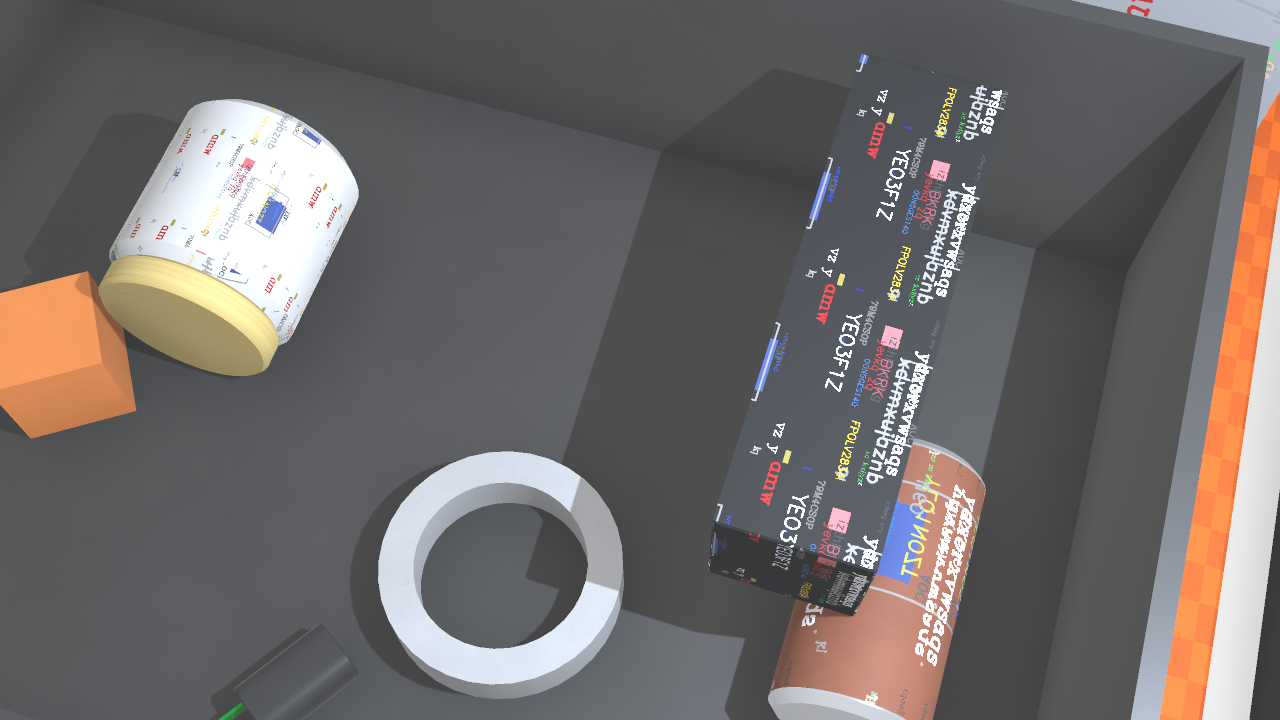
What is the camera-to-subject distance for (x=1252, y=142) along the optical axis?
574 mm

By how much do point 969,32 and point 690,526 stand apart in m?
0.249

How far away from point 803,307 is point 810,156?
193mm

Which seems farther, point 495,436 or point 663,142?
point 663,142

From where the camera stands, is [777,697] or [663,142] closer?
[777,697]

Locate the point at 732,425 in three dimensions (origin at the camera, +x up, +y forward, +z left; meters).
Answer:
(-0.031, 0.705, -0.044)

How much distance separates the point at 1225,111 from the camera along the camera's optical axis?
60.2 cm

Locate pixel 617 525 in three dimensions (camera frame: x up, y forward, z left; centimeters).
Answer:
(-7.6, 68.2, 1.0)

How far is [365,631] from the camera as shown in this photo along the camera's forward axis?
66.0 cm

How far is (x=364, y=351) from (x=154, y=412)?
0.103m

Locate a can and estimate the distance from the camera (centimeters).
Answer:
[894, 612], 59.4 centimeters

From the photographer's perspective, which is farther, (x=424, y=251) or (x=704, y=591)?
(x=424, y=251)

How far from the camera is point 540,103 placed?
77.4cm

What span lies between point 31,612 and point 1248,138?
1.806 ft

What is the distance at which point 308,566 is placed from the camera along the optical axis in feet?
2.212

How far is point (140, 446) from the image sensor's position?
2.304ft

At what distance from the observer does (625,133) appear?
773 millimetres

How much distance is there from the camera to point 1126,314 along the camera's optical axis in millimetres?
706
